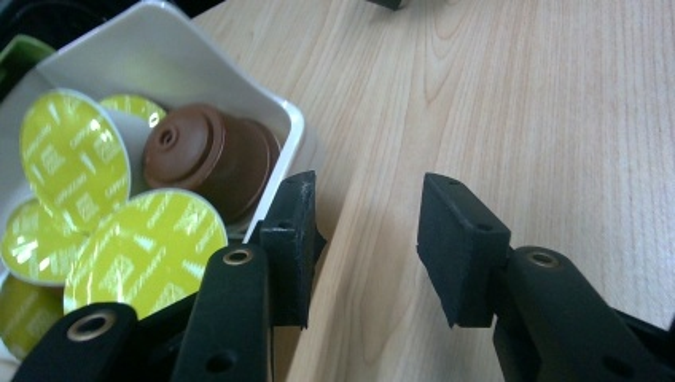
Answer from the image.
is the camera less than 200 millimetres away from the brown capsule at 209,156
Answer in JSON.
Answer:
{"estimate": true}
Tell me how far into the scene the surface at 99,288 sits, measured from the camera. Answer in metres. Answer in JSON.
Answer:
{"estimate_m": 0.108}
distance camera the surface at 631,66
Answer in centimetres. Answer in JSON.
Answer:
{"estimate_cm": 13.5}
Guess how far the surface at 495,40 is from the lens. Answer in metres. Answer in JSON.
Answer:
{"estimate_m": 0.178}
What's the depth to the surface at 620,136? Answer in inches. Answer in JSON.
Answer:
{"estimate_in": 4.9}
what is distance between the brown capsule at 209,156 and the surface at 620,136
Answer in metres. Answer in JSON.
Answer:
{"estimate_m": 0.148}
